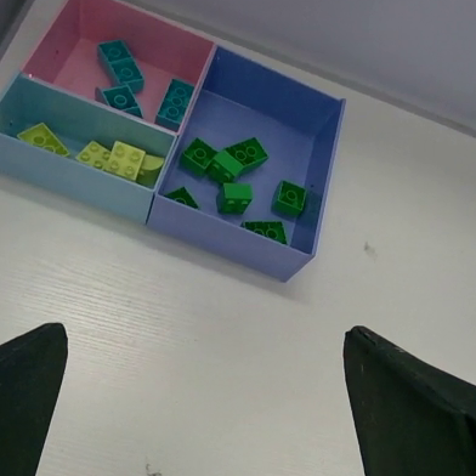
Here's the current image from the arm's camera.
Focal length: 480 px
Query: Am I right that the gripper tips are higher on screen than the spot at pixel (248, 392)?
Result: yes
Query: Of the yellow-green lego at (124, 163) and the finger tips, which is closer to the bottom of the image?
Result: the finger tips
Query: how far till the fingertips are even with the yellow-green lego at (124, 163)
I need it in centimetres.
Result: 30.6
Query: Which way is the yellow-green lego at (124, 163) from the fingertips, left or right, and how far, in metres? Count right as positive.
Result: -0.089
